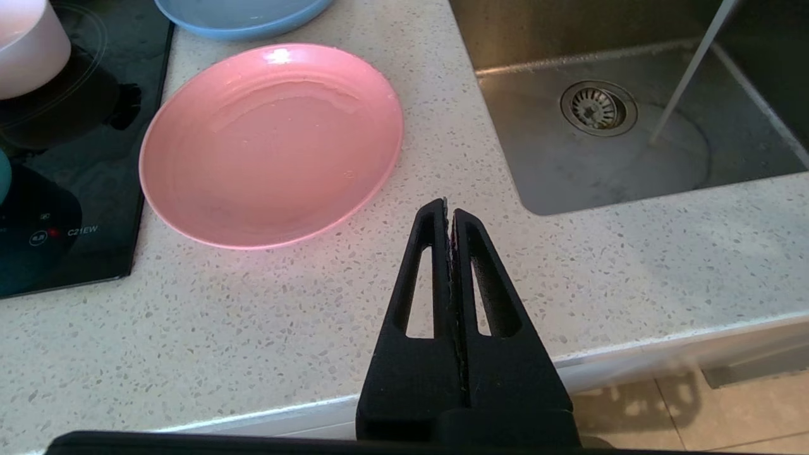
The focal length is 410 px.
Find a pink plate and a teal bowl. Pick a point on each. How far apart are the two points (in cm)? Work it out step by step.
Pink plate: pixel (271, 143), depth: about 34.5 cm
Teal bowl: pixel (4, 177), depth: about 32.7 cm
Offset across the image: about 21.2 cm
Depth offset = 34.5 - 32.7 = 1.8 cm
Total distance = sqrt(offset across the image^2 + depth offset^2) = sqrt(21.2^2 + 1.8^2) = 21.3 cm
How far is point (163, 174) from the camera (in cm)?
31.7
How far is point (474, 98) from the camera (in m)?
0.364
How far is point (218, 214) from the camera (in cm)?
30.7
